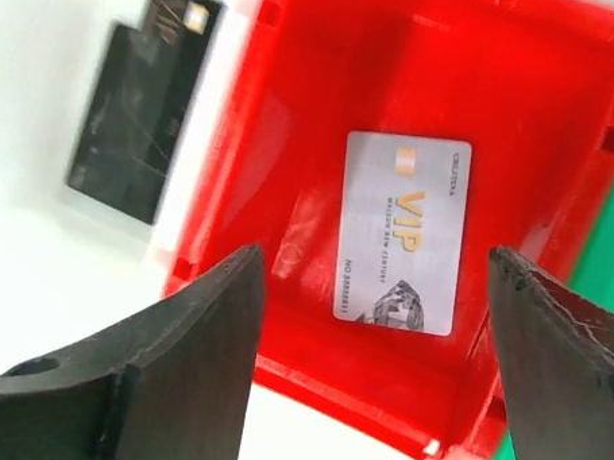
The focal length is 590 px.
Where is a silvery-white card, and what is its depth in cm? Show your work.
Pixel: (405, 171)
Edges: (390, 327), (410, 136)
Size in pixels = √((410 − 390)² + (327 − 136)²) = 192 px
Physical size ≈ 8.5 cm
Distance = focal length × physical size ÷ size in pixels = 590 × 8.5 ÷ 192 = 26.1 cm
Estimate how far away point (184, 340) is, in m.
0.088
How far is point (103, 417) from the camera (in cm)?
6.3
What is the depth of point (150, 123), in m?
0.278
